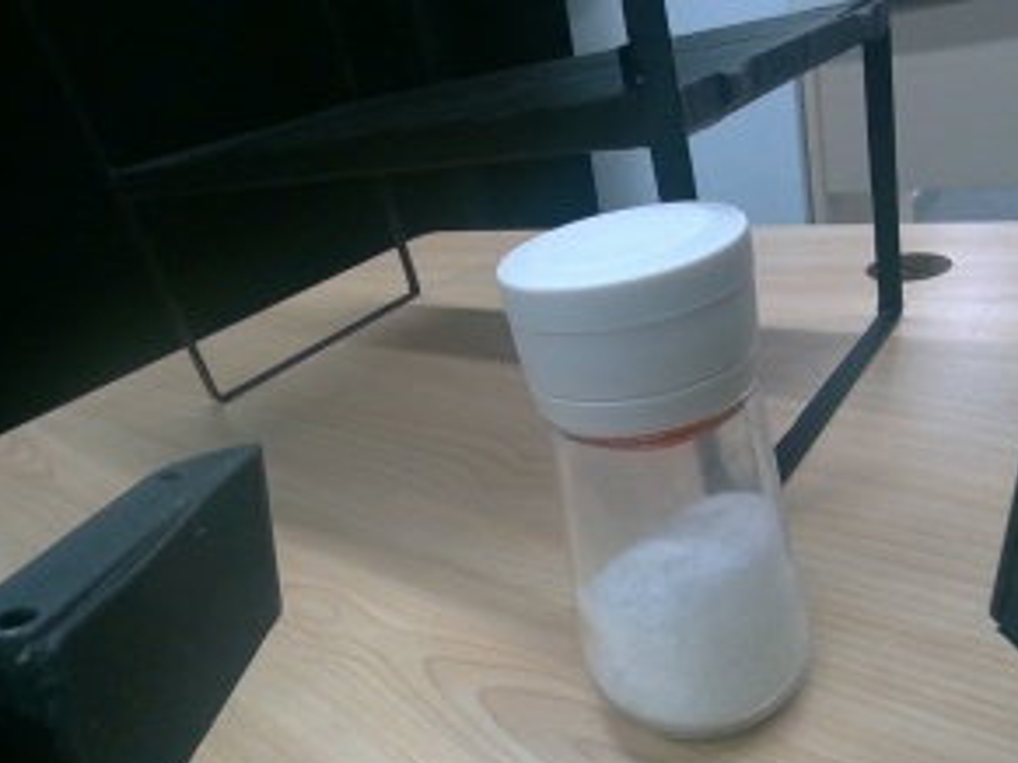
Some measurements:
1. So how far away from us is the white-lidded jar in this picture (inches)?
5.9 in
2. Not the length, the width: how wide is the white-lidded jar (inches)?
2.0 in
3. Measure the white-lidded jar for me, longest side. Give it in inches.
5.5 in
